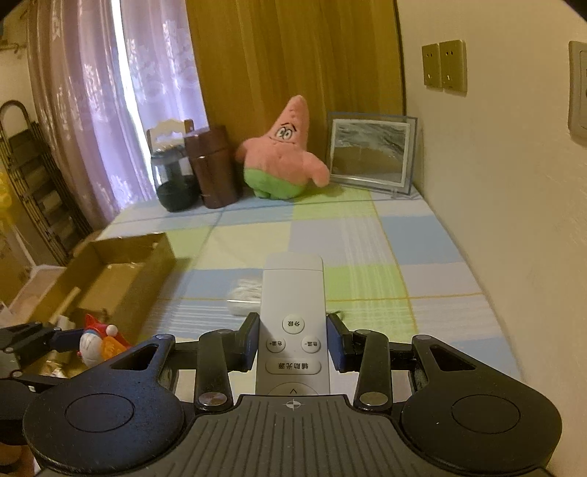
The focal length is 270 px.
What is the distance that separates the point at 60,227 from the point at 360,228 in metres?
2.34

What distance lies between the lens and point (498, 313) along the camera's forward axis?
0.28 metres

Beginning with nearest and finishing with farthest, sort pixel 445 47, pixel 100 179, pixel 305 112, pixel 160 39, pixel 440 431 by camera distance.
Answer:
pixel 440 431 → pixel 445 47 → pixel 305 112 → pixel 160 39 → pixel 100 179

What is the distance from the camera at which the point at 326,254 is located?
0.45m

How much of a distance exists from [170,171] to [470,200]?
2.187 ft

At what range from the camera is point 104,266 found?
50.6cm

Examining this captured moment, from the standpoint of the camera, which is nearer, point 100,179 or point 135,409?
point 135,409

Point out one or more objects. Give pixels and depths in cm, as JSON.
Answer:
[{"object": "white remote", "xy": [292, 323], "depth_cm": 13.4}]

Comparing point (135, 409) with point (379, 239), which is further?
point (379, 239)

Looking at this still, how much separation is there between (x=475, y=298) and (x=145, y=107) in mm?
1807

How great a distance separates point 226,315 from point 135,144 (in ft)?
5.35

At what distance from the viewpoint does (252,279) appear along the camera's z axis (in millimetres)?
386

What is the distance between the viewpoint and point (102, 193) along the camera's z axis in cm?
168.1

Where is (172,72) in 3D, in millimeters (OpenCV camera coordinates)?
(-680, -1032, 1198)

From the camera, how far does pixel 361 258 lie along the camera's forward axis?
0.42 m

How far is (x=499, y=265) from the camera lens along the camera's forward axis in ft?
0.93

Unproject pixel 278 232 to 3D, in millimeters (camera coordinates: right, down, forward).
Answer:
(-27, -41, 522)

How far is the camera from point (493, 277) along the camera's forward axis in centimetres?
29.7
